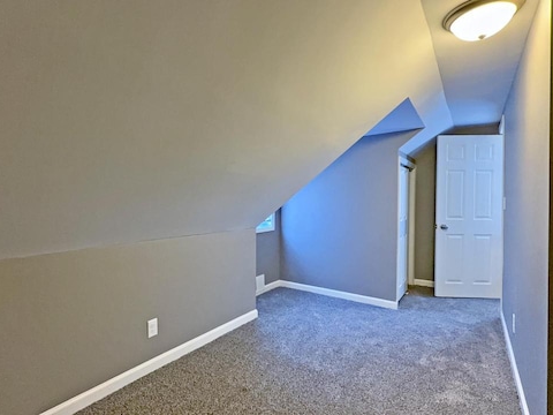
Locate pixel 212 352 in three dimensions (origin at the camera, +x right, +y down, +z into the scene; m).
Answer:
(-0.51, 1.14, 2.80)

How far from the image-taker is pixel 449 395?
7.49ft

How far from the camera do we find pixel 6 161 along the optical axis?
49.3 inches

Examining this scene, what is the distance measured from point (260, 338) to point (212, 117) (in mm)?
2104

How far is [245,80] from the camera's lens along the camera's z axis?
62.5 inches

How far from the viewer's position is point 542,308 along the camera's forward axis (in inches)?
66.3

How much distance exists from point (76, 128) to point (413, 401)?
2.33 m

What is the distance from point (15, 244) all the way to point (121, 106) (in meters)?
0.93

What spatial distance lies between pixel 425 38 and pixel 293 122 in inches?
33.9

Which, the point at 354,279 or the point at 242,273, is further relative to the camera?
the point at 354,279

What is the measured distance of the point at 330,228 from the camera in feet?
14.4

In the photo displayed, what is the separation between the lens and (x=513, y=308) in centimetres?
271

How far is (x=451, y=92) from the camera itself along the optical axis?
124 inches

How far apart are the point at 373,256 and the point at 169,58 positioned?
11.0ft

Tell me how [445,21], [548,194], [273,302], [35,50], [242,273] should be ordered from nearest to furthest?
[35,50] → [548,194] → [445,21] → [242,273] → [273,302]

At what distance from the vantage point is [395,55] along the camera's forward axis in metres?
2.09

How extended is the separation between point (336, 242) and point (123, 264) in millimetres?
2679

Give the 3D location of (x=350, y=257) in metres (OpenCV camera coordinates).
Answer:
(0.86, 0.59, 4.25)

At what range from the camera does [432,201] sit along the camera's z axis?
4.95m

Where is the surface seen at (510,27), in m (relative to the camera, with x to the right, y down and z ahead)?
(1.25, -0.97, 2.01)

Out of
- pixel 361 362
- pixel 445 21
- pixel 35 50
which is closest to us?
pixel 35 50

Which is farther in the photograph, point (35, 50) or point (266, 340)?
point (266, 340)

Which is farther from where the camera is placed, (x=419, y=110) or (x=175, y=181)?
(x=419, y=110)
